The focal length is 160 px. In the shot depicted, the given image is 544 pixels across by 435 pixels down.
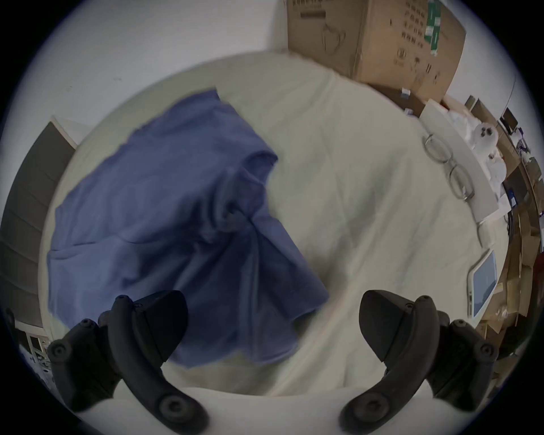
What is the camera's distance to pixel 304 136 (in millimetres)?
177

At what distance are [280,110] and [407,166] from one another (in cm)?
19.6

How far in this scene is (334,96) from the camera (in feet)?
0.757

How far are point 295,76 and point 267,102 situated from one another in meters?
0.166

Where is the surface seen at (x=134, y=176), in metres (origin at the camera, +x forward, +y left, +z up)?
(0.126, 0.146, 0.044)

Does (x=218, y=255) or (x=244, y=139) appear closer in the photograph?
(x=218, y=255)

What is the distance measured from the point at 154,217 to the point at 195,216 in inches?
1.31

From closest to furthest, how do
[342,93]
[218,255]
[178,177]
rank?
[218,255], [178,177], [342,93]

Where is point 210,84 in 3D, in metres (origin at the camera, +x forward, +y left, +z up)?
(0.282, 0.148, 0.320)

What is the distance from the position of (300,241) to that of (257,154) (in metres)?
0.098

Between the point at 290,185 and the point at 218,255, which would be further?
the point at 290,185

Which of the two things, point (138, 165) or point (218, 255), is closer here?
point (218, 255)

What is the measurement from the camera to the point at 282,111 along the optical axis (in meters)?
0.203

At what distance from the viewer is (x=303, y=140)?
0.174m

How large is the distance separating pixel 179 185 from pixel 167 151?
6.0 cm

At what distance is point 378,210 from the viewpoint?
134 millimetres

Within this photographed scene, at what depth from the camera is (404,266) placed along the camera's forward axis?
4.37 inches

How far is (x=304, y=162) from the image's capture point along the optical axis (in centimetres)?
15.9

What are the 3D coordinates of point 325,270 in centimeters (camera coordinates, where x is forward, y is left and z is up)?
(11.5, -4.1, -4.0)

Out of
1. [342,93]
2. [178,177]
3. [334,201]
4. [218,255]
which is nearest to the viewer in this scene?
[218,255]

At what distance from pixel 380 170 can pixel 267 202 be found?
0.137 metres

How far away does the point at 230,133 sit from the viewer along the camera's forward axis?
0.481ft

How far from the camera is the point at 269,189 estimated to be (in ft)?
0.481
